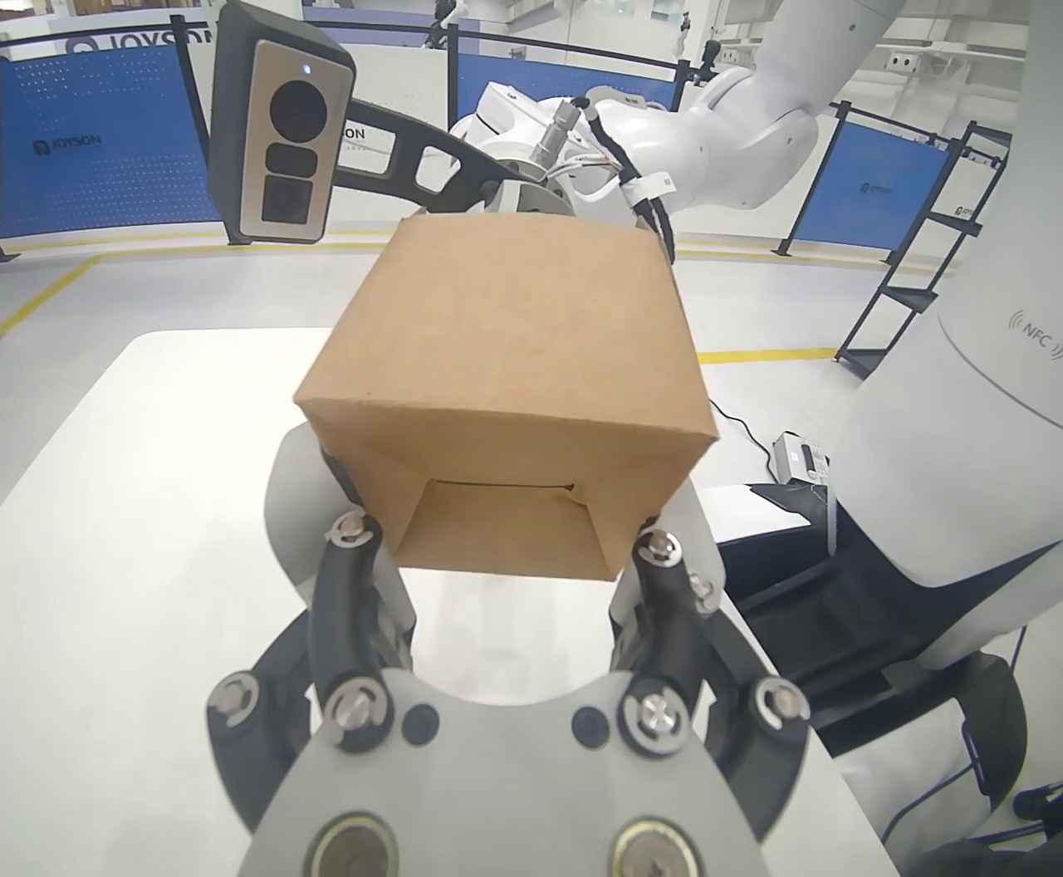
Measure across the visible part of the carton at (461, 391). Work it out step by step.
Actual size ≈ 8.1 cm
Edges: (301, 383), (708, 404)
Size in pixels = √((708 - 301)² + (404 - 383)²) = 408 px
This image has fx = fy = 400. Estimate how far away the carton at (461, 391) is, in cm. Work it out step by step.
Depth = focal length × actual size / size in pixels = 400 × 8.1 / 408 = 7.9 cm
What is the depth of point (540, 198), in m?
0.152
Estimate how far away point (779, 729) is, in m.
0.064
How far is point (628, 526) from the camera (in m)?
0.104
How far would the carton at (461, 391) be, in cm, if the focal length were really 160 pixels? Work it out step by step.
Depth = focal length × actual size / size in pixels = 160 × 8.1 / 408 = 3.2 cm
